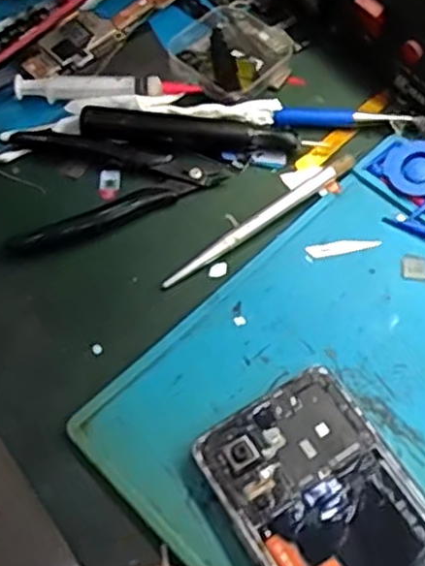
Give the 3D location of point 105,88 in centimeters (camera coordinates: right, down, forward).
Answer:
(-6.3, -11.5, 43.8)

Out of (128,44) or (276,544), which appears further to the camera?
(128,44)

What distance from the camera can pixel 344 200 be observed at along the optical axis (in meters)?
0.412

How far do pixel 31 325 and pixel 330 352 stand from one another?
0.149 meters

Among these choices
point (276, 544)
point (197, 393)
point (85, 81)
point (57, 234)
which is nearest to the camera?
point (276, 544)

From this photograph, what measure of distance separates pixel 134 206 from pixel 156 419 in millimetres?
121

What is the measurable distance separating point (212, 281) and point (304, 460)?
0.352ft

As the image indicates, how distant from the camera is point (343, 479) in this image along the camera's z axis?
12.96 inches

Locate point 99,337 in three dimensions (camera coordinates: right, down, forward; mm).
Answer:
(-56, 27, 377)

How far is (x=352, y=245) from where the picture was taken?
15.68 inches

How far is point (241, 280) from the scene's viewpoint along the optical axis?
39.0 centimetres

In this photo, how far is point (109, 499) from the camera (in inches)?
13.51

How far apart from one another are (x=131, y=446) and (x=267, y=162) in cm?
17.9

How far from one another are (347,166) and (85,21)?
0.651 ft

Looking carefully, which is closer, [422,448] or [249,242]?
[422,448]

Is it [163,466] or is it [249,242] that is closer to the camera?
[163,466]

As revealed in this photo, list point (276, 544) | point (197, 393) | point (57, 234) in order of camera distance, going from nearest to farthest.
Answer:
point (276, 544) < point (197, 393) < point (57, 234)

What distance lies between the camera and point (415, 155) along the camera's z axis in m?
0.412

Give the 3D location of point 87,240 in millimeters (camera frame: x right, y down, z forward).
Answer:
(-67, -23, 404)

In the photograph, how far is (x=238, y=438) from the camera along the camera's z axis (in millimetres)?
340

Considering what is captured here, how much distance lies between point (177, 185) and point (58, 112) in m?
0.087

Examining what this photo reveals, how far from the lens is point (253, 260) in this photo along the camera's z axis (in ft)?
1.295

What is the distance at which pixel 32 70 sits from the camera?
457mm
